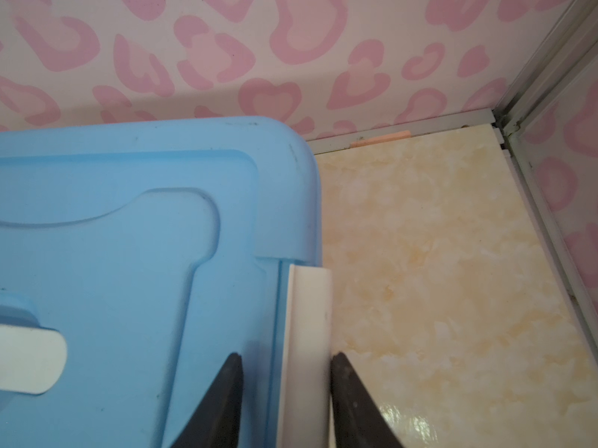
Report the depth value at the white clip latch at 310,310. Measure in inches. 4
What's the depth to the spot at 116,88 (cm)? 26
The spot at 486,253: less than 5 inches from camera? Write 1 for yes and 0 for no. 0
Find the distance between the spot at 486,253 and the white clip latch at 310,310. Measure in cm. 25
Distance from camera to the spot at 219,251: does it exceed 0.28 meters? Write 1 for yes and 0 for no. 0
